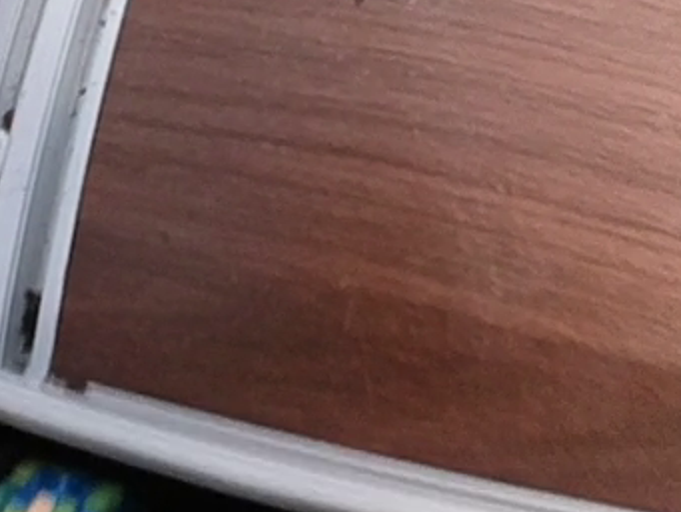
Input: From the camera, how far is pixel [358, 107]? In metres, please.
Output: 0.125 metres
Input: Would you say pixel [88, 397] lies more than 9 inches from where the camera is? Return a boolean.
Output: false
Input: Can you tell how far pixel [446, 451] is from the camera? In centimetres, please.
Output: 11.8 centimetres
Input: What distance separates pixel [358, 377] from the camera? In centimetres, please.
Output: 12.0 centimetres
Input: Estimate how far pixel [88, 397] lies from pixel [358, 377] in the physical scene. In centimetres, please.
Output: 5.2 centimetres
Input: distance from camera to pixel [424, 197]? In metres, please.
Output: 0.123 metres
